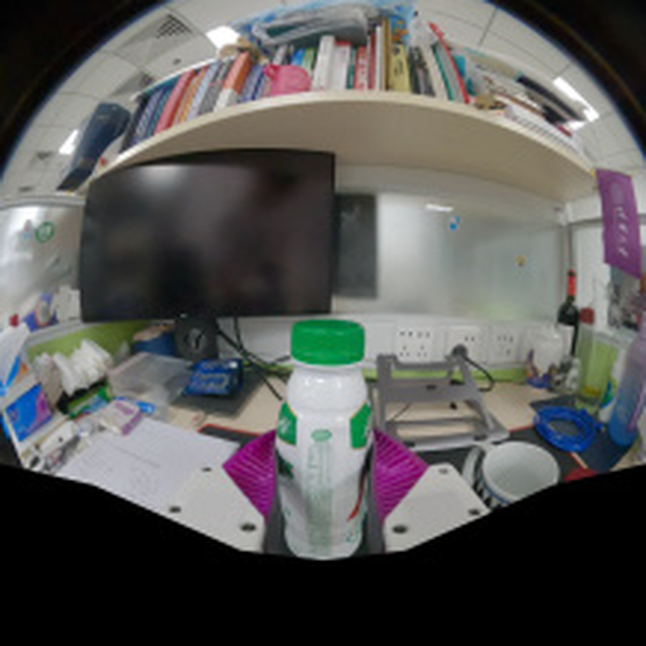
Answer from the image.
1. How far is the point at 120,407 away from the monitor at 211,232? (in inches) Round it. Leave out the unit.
14
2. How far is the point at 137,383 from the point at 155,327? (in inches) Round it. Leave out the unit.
10
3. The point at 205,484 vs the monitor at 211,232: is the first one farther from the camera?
nope
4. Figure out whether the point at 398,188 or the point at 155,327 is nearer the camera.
point at 398,188
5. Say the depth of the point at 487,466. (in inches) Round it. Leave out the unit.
6
